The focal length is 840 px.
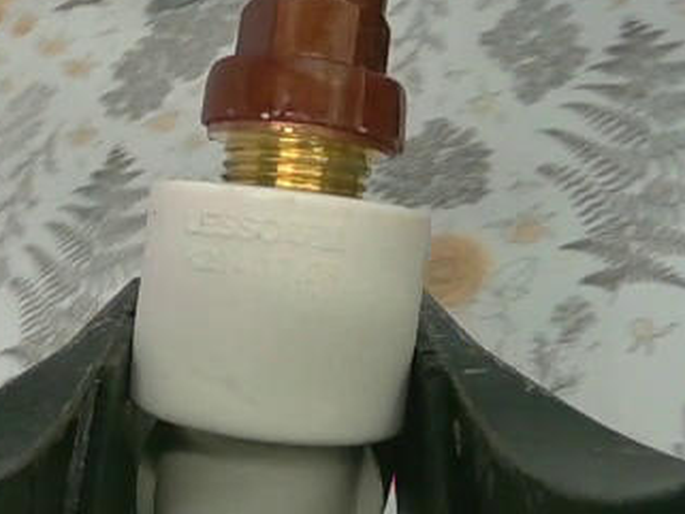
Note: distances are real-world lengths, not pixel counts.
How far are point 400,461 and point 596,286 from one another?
278mm

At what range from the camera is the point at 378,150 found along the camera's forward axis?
0.110m

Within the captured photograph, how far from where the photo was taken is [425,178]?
0.428 metres

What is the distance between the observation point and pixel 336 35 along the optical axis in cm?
10.6

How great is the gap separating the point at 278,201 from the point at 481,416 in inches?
1.29

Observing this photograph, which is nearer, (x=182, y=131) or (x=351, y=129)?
(x=351, y=129)

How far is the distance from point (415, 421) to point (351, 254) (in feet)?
0.083

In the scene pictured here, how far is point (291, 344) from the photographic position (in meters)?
0.099

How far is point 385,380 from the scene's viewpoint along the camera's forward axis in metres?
0.105

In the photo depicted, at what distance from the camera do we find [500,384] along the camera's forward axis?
10.1 cm

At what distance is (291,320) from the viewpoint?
9.9 centimetres

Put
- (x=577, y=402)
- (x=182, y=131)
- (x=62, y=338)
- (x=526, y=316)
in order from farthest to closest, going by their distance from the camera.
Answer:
(x=182, y=131)
(x=526, y=316)
(x=62, y=338)
(x=577, y=402)

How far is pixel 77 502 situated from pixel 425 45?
0.416 metres

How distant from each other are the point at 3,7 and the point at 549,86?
0.412 meters

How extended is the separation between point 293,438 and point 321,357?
0.010 metres

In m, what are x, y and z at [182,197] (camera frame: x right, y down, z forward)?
(-0.020, -0.007, 0.101)

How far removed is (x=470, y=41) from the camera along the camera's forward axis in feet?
1.511

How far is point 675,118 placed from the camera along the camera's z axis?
40.4 centimetres

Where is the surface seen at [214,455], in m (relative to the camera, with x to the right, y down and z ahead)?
(-0.016, 0.024, 0.104)

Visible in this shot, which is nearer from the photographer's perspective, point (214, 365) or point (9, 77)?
point (214, 365)

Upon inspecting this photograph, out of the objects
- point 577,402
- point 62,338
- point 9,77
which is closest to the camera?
point 577,402

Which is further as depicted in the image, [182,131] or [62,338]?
[182,131]

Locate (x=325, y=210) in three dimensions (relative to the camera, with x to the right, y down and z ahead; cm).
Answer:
(-0.2, -0.6, 9.8)
